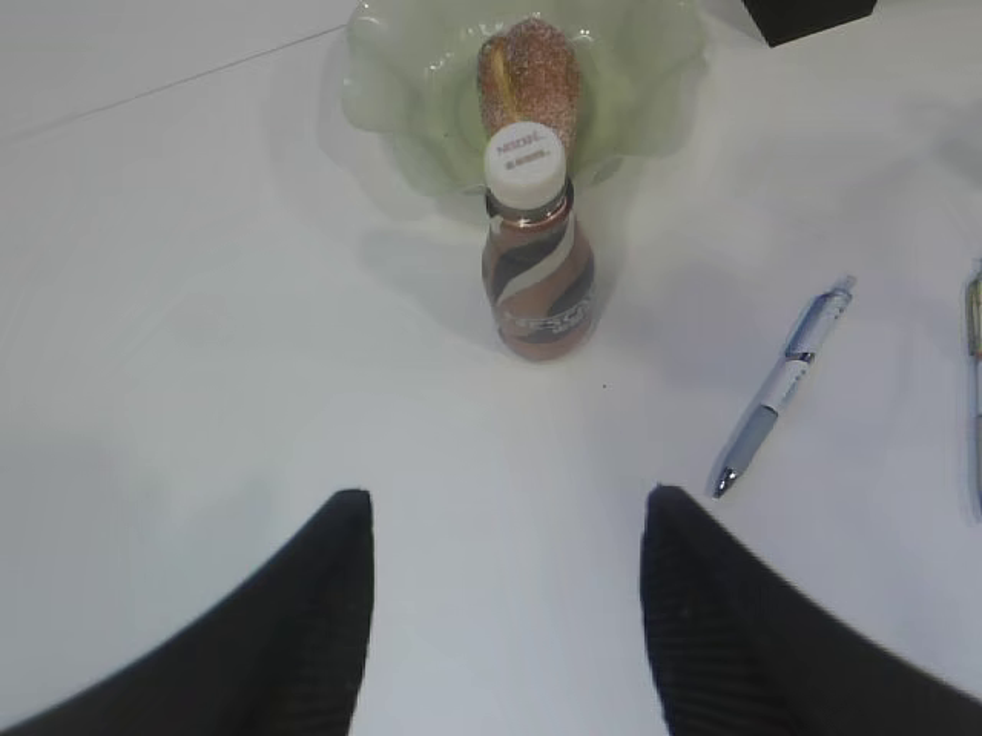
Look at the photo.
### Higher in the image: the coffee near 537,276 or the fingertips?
The coffee near 537,276 is higher in the image.

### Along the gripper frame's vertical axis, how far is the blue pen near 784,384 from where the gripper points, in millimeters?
For the arm to point straight at the blue pen near 784,384, its up/down shift in the gripper frame is 93 millimeters down.

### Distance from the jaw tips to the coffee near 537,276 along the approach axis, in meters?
About 0.232 meters, forward only.

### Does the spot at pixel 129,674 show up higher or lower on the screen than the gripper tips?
In the frame, the spot at pixel 129,674 appears lower than the gripper tips.

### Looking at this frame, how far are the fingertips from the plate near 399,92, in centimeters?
42.0 centimeters in a straight line.

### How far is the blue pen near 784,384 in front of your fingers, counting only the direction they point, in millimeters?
Looks like 271 millimeters.

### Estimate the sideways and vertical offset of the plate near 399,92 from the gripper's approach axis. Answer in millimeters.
In the gripper's frame, pointing the fingers straight at the plate near 399,92 calls for a shift of 65 millimeters to the left and 48 millimeters up.

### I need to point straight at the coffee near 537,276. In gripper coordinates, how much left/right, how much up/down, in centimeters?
The sideways and vertical offset from the gripper's axis to the coffee near 537,276 is 1.7 centimeters to the right and 2.3 centimeters down.

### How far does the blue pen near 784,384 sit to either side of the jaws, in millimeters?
Roughly 152 millimeters to the right for the blue pen near 784,384.

